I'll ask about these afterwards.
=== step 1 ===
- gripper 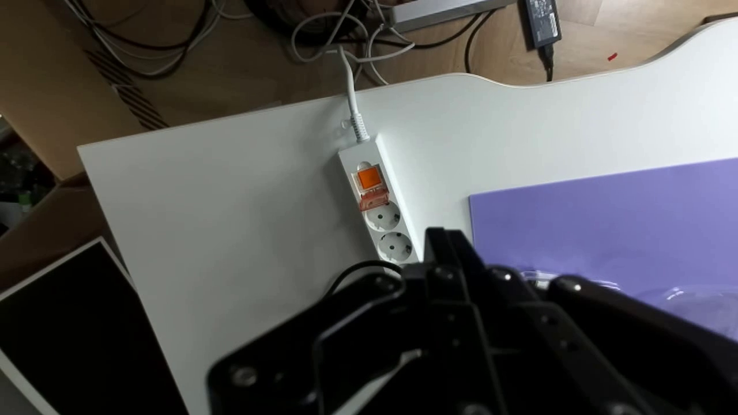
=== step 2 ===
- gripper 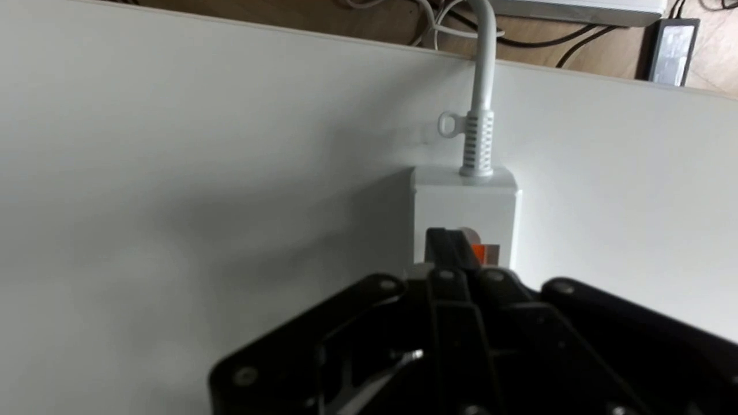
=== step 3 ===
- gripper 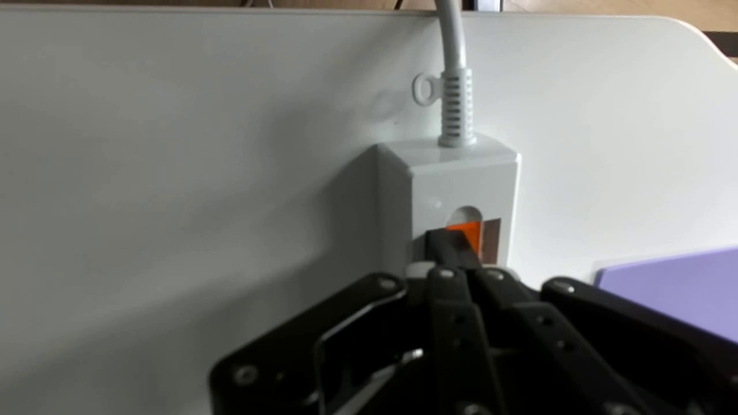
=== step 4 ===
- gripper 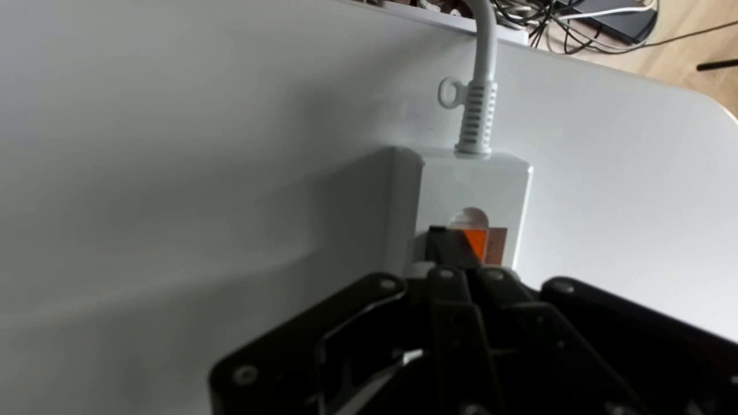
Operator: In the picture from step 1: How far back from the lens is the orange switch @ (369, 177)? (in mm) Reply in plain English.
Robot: Its depth is about 474 mm.
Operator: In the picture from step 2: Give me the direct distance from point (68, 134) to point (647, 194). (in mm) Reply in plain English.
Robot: Estimated: 322 mm.
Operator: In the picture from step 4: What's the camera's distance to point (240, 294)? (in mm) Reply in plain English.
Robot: Somewhere near 204 mm.
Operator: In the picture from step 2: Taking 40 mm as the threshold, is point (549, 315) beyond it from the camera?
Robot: Yes.
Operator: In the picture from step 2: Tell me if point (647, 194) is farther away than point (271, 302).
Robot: No.
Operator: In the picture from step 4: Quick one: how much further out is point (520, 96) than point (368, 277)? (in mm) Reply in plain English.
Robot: The gap is 74 mm.
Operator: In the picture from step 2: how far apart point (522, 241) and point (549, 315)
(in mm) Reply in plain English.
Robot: The distance is about 136 mm.
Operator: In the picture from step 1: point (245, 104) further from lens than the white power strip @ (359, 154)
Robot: Yes.
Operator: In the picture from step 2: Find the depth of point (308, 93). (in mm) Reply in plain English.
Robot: That's 223 mm.
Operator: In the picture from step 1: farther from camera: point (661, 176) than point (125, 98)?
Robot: No.
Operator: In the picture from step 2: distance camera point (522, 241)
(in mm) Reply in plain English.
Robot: Its depth is about 230 mm.
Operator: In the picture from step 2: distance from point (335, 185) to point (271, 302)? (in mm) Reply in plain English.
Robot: It comes to 92 mm.
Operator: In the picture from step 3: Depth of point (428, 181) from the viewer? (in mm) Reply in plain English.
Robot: 162 mm from the camera.
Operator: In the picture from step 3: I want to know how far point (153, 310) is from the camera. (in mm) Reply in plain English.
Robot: Close to 193 mm.
